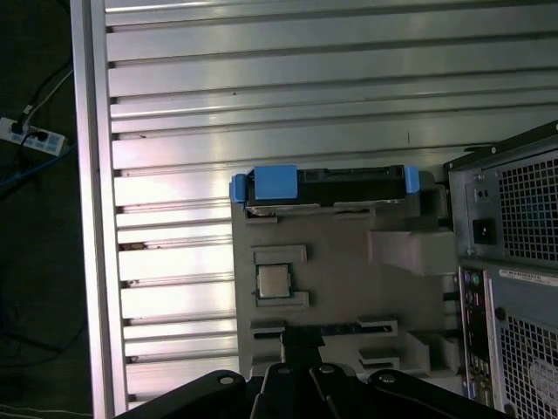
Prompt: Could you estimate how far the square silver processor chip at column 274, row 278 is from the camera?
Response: 35.2 centimetres

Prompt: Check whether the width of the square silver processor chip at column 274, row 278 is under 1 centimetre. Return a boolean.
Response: False

